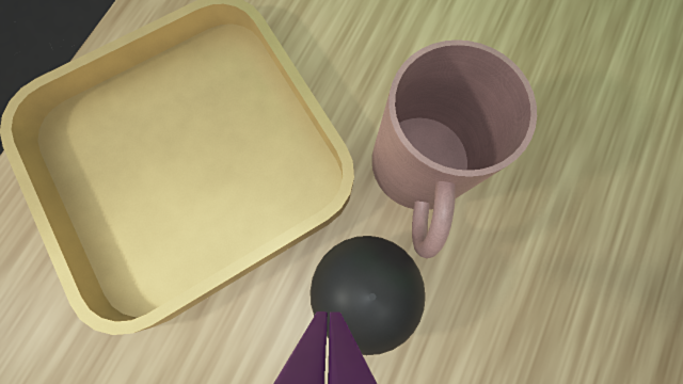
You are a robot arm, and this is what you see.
In the photo, does the ball at (370, 291) appear to the left of the hand?
[A] Yes [B] No
Answer: [B] No
How far is the spot at pixel (668, 328) displaced sideways from the gripper fingers?
[A] 8.9 inches right [B] 8.9 inches left
Answer: [A] 8.9 inches right
Closer to the jaws, the mug at (450, 127) or is it the spot at pixel (422, 348)?
[A] the mug at (450, 127) [B] the spot at pixel (422, 348)
Answer: [B] the spot at pixel (422, 348)
